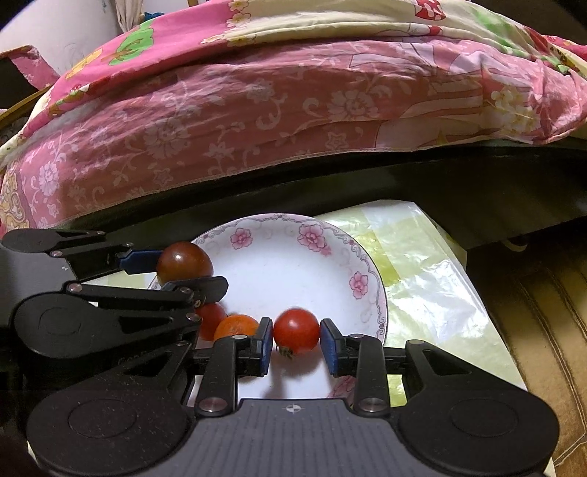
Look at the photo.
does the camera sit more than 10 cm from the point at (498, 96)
Yes
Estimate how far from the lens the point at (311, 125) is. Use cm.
21.0 cm
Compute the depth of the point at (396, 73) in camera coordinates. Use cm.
18.2 cm
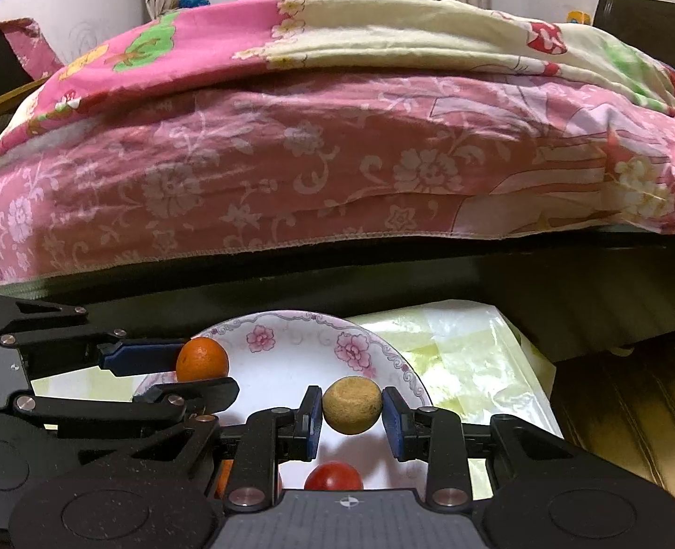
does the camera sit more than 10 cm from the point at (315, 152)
Yes
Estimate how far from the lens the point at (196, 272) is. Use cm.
23.2 cm
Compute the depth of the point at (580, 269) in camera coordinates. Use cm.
23.9 cm
